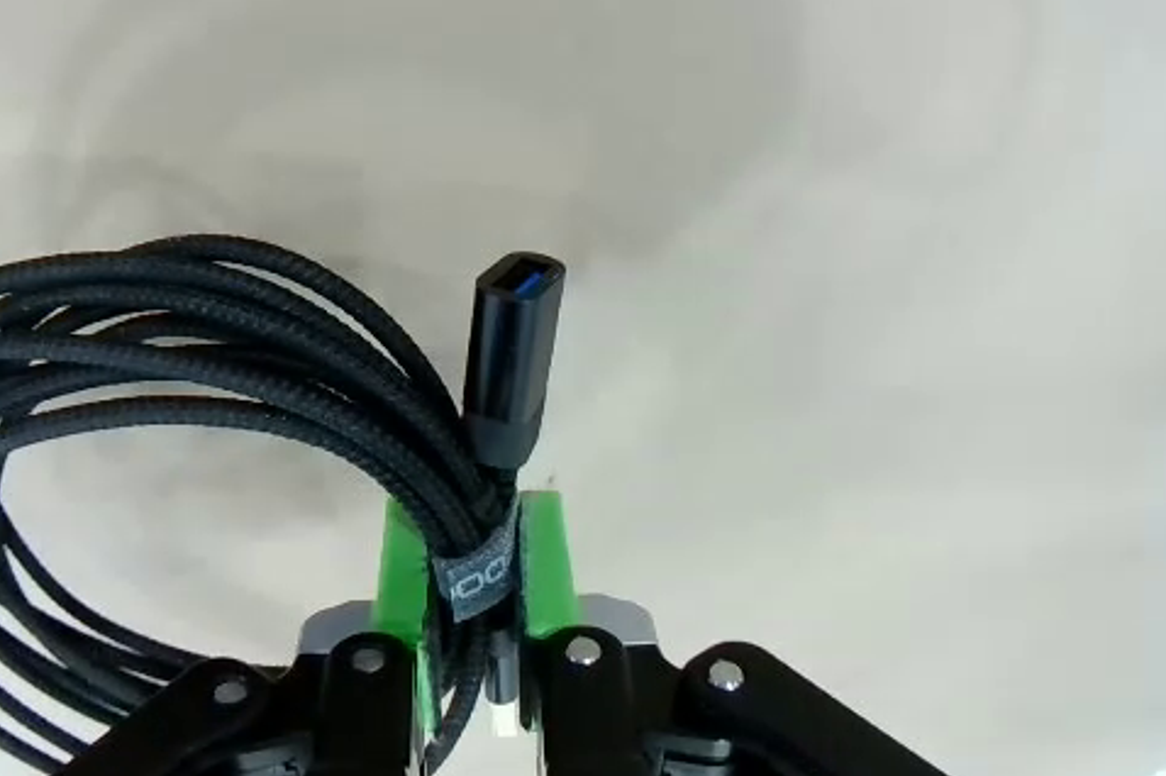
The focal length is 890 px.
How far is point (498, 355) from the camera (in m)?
0.126
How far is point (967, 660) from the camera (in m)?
0.241
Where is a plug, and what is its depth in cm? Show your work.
Location: (513, 359)
Edge pixels: (491, 467), (525, 252)
Size in pixels = √((525 − 491)² + (467 − 252)²) = 218 px
Physical size ≈ 3.3 cm
Depth = focal length × physical size / size in pixels = 890 × 3.3 / 218 = 13.5 cm
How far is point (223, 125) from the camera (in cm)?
16.1
